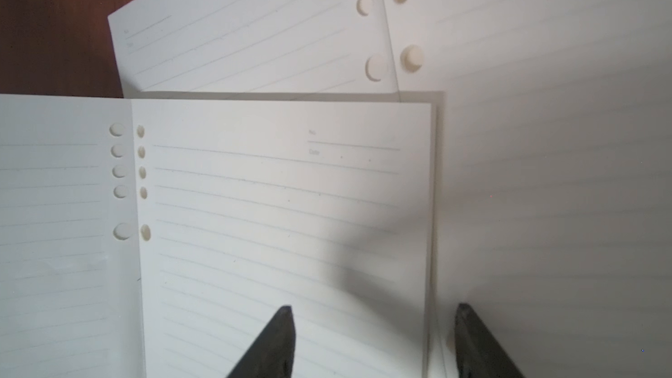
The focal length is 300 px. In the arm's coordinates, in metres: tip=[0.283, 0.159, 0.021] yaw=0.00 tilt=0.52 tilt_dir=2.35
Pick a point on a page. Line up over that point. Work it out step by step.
Page: pixel (284, 198)
Spot straight below the gripper: (391, 315)
Offset right in the picture ≈ -0.044 m
Offset up in the picture ≈ 0.033 m
Picture right, in the arm's axes = (cos(yaw), sin(yaw)) = (cos(0.00), sin(0.00)) = (1.000, 0.000)
Picture up, in the arm's axes = (-sin(yaw), cos(yaw)) = (0.000, 1.000)
Move = offset right * picture right + offset up * picture up = -0.044 * (1.000, 0.000) + 0.033 * (0.000, 1.000) = (-0.044, 0.033) m
Target = tip + move = (0.283, 0.159) + (-0.044, 0.033) = (0.239, 0.192) m
Distance to move = sqrt((-0.044)^2 + 0.033^2) = 0.055 m
Lined up before the move (within 0.02 m)? 0.055 >= 0.02, so no
